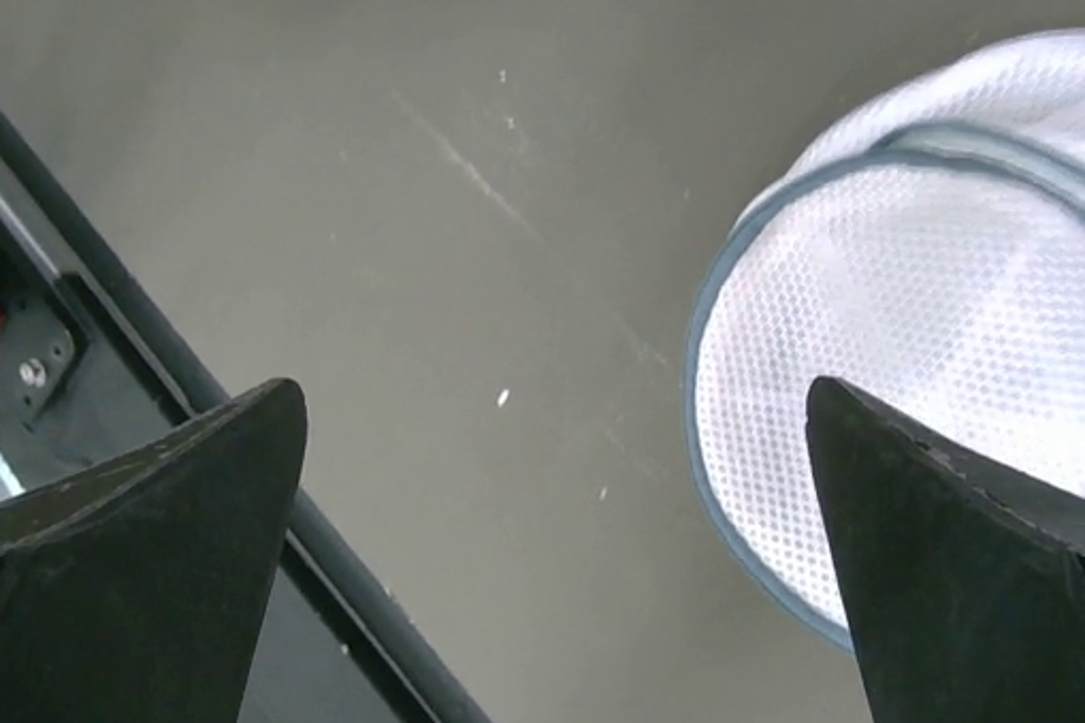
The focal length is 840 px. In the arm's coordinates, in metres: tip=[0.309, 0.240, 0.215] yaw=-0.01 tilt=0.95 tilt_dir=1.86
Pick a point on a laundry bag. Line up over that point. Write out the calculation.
Laundry bag: at (1019, 248)
Where the gripper would land: (741, 360)
Gap right in the image ≈ 0.086 m
Gap up in the image ≈ 0.036 m
Image right, in the arm's axes = (cos(yaw), sin(yaw)) = (cos(-0.01), sin(-0.01)) = (1.000, -0.010)
Image up, in the arm's axes = (-sin(yaw), cos(yaw)) = (0.010, 1.000)
Move = gap right × image right + gap up × image up = 0.086 × (1.000, -0.010) + 0.036 × (0.010, 1.000) = (0.086, 0.035) m
New position = tip + move = (0.309, 0.240) + (0.086, 0.035) = (0.395, 0.275) m
Distance to move = √(0.086² + 0.035²) = 0.093 m
Lined up to begin with (within 0.02 m)? 0.093 ≥ 0.02, so no
